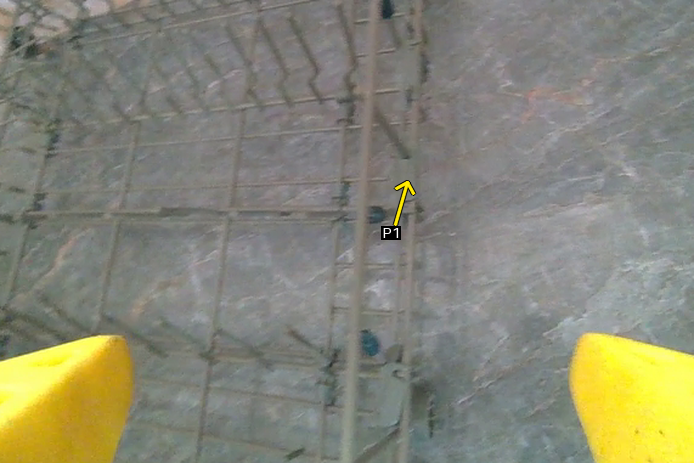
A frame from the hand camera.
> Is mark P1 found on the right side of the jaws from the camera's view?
yes
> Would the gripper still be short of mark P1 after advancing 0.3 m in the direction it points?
no
